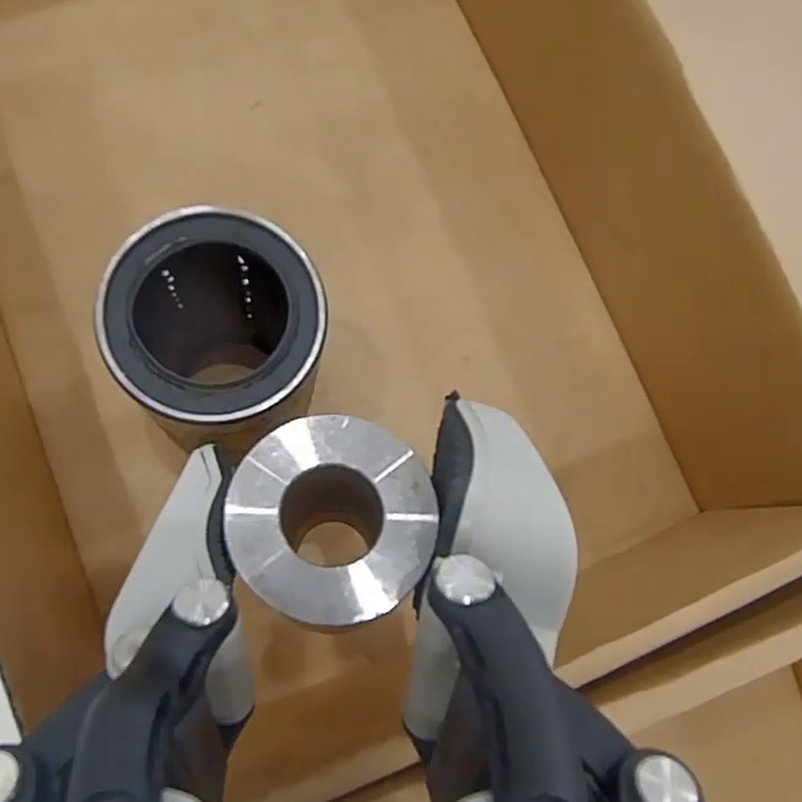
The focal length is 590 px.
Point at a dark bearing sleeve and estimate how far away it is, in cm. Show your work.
Pixel: (111, 327)
Edges: (95, 308), (327, 330)
Size in pixels = √((327 - 95)² + (330 - 308)²) = 233 px
True size ≈ 5.0 cm
Distance = focal length × true size / size in pixels = 590 × 5.0 / 233 = 12.7 cm
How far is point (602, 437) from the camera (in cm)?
20.6
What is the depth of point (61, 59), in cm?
21.0
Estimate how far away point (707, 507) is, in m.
0.201
